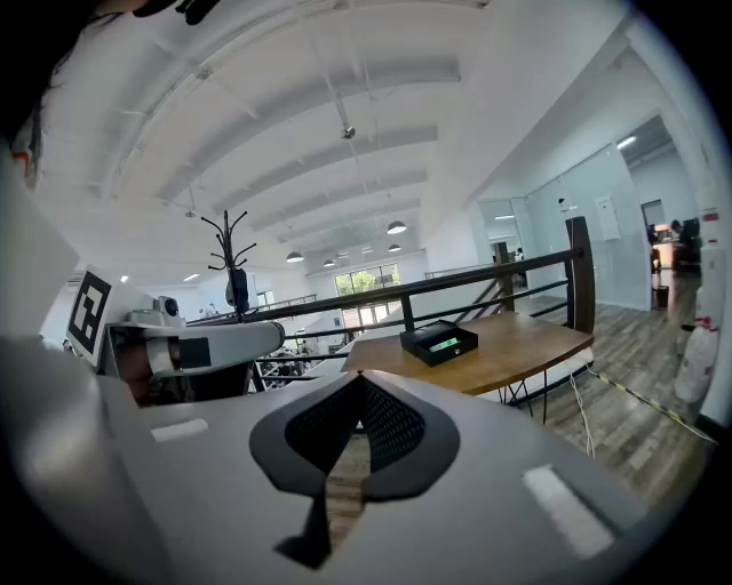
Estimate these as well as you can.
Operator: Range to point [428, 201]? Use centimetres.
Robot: I'd say 438.3 centimetres.
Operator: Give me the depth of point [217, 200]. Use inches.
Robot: I'd estimate 117.6 inches.
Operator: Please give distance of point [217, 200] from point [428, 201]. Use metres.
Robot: I'd say 5.352 metres.
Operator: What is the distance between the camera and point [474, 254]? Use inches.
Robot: Around 126.0 inches.
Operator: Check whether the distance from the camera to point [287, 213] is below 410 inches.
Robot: yep
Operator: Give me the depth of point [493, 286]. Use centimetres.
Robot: About 227.7 centimetres.
